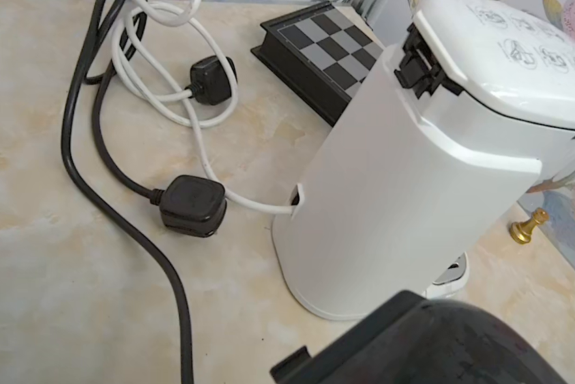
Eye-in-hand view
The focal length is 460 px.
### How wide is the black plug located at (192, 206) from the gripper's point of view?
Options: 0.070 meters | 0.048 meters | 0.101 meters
0.048 meters

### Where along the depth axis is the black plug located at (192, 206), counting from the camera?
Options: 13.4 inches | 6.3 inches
13.4 inches

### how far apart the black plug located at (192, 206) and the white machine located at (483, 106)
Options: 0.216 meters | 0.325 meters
0.216 meters

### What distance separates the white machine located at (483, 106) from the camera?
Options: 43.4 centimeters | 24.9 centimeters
24.9 centimeters

